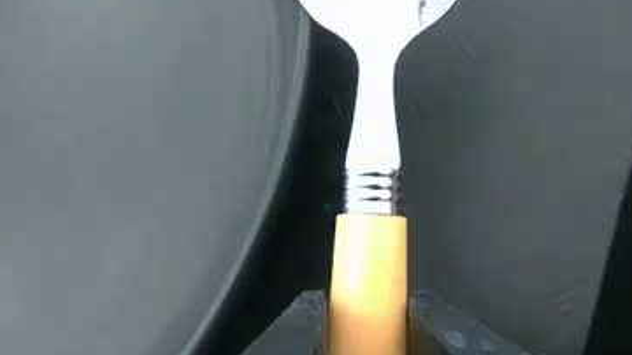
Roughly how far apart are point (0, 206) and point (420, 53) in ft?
0.456

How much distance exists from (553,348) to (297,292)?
59 millimetres

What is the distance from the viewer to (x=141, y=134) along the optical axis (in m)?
0.167

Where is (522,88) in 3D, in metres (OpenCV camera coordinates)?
(0.048, -0.020, 0.133)

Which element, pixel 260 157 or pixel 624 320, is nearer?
pixel 624 320

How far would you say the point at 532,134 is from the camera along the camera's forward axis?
5.08 inches

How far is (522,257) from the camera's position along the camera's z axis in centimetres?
12.2

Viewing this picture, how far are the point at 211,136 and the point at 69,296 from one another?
0.062 m

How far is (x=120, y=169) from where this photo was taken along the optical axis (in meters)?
0.166

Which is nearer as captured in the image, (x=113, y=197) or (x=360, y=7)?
(x=360, y=7)

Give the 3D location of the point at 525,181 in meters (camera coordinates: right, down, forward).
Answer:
(0.047, 0.001, 0.126)

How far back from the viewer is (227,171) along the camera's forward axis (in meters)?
0.151

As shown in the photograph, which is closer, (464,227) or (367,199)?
(367,199)

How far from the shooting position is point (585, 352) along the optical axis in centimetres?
11.1

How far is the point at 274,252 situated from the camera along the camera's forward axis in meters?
0.142

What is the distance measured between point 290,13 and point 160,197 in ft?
0.203

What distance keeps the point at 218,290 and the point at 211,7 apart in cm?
8.4

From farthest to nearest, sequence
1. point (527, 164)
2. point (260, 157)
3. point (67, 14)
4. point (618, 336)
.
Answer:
point (67, 14) > point (260, 157) > point (527, 164) > point (618, 336)

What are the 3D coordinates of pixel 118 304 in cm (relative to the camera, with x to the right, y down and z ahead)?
(-5.4, 3.5, 15.3)

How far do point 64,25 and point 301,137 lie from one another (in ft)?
0.332

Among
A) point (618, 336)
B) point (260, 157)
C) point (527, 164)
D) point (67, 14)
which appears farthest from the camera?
point (67, 14)

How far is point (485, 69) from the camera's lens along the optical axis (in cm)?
13.8

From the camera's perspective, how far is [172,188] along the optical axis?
156 mm
